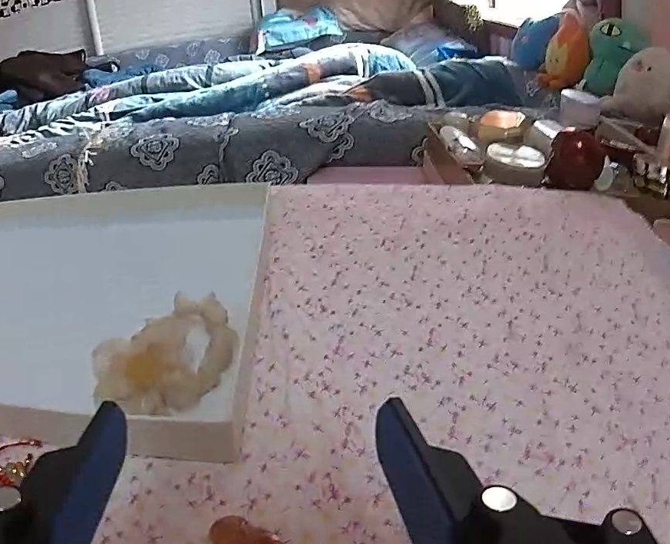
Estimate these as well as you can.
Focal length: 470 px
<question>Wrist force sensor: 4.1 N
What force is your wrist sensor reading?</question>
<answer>My wrist force sensor reads 4.1 N.</answer>
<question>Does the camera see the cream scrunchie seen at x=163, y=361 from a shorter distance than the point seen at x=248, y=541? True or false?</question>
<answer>False</answer>
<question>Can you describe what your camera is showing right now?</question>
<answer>My gripper is over a table with a pink floral cloth and a shallow white box holding a cream scrunchie, with a bed, soft toys and a box of jars and other items behind.</answer>
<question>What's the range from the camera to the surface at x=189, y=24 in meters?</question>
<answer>Roughly 2.282 metres</answer>
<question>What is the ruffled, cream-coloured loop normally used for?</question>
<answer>It is normally used for tying back hair.</answer>
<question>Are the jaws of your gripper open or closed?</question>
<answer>Open</answer>
